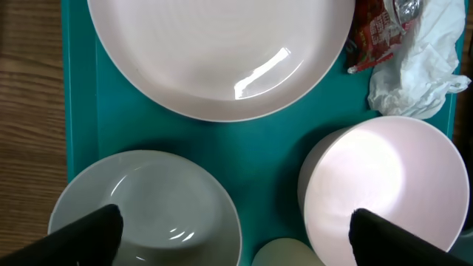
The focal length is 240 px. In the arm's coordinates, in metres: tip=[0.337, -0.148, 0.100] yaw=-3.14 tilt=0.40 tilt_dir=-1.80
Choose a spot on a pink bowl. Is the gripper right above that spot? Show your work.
Pink bowl: at (377, 184)
Where the gripper would land: (223, 166)
Offset right in the picture ≈ 0.133 m
Offset up in the picture ≈ -0.016 m
Picture right, in the arm's axes = (cos(yaw), sin(yaw)) = (cos(-3.14), sin(-3.14)) = (-1.000, -0.002)
Picture up, in the arm's axes = (-sin(yaw), cos(yaw)) = (0.002, -1.000)
Move = offset right × picture right + offset up × picture up = 0.133 × (-1.000, -0.002) + (-0.016) × (0.002, -1.000) = (-0.133, 0.016) m
Goal = tip + move = (0.337, -0.148) + (-0.133, 0.016) = (0.204, -0.132) m
Length of the move = √((-0.133)² + 0.016²) = 0.134 m
Lined up (within 0.02 m)? 0.134 ≥ 0.02, so no
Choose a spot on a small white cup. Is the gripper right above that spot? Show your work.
Small white cup: at (284, 253)
Where the gripper would land: (223, 166)
Offset right in the picture ≈ 0.045 m
Offset up in the picture ≈ -0.062 m
Picture right, in the arm's axes = (cos(yaw), sin(yaw)) = (cos(-3.14), sin(-3.14)) = (-1.000, -0.002)
Picture up, in the arm's axes = (-sin(yaw), cos(yaw)) = (0.002, -1.000)
Move = offset right × picture right + offset up × picture up = 0.045 × (-1.000, -0.002) + (-0.062) × (0.002, -1.000) = (-0.045, 0.062) m
Goal = tip + move = (0.337, -0.148) + (-0.045, 0.062) = (0.292, -0.086) m
Length of the move = √((-0.045)² + 0.062²) = 0.077 m
Lined up (within 0.02 m)? 0.077 ≥ 0.02, so no
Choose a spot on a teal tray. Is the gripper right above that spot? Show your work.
Teal tray: at (80, 111)
Where the gripper would land: (223, 166)
Offset right in the picture ≈ -0.106 m
Offset up in the picture ≈ 0.043 m
Picture right, in the arm's axes = (cos(yaw), sin(yaw)) = (cos(-3.14), sin(-3.14)) = (-1.000, -0.002)
Picture up, in the arm's axes = (-sin(yaw), cos(yaw)) = (0.002, -1.000)
Move = offset right × picture right + offset up × picture up = -0.106 × (-1.000, -0.002) + 0.043 × (0.002, -1.000) = (0.106, -0.043) m
Goal = tip + move = (0.337, -0.148) + (0.106, -0.043) = (0.443, -0.191) m
Length of the move = √(0.106² + (-0.043)²) = 0.114 m
Lined up (within 0.02 m)? 0.114 ≥ 0.02, so no
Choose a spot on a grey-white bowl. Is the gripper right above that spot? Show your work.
Grey-white bowl: at (148, 210)
Where the gripper would land: (223, 166)
Offset right in the picture ≈ -0.061 m
Offset up in the picture ≈ -0.036 m
Picture right, in the arm's axes = (cos(yaw), sin(yaw)) = (cos(-3.14), sin(-3.14)) = (-1.000, -0.002)
Picture up, in the arm's axes = (-sin(yaw), cos(yaw)) = (0.002, -1.000)
Move = offset right × picture right + offset up × picture up = -0.061 × (-1.000, -0.002) + (-0.036) × (0.002, -1.000) = (0.061, 0.036) m
Goal = tip + move = (0.337, -0.148) + (0.061, 0.036) = (0.398, -0.112) m
Length of the move = √(0.061² + 0.036²) = 0.071 m
Lined up (within 0.02 m)? 0.071 ≥ 0.02, so no
